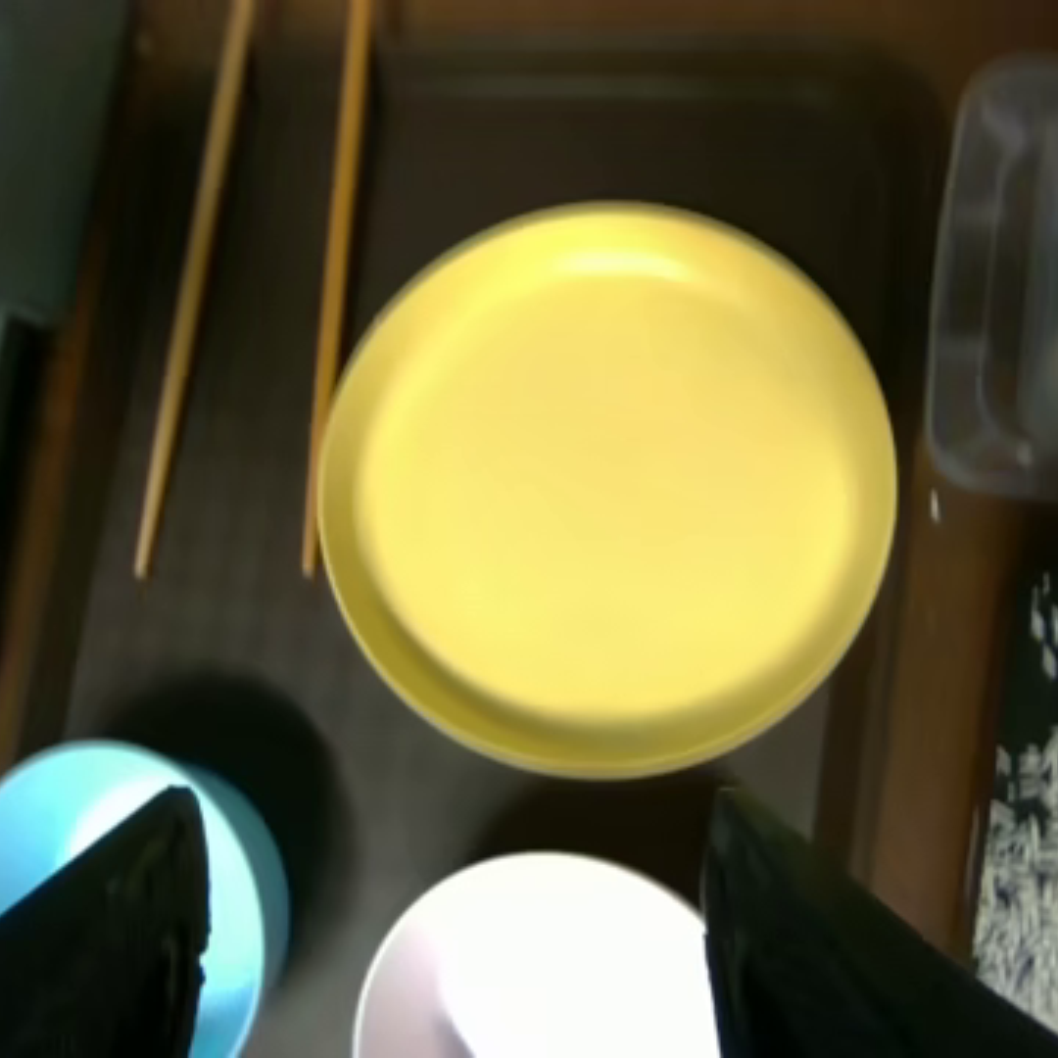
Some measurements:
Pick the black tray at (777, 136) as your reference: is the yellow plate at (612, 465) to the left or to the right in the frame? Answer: left
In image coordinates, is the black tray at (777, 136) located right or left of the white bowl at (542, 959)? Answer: right
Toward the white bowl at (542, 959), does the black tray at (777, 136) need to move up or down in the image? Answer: down
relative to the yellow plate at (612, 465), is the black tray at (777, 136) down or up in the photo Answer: up
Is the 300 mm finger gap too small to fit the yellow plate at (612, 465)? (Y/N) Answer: N
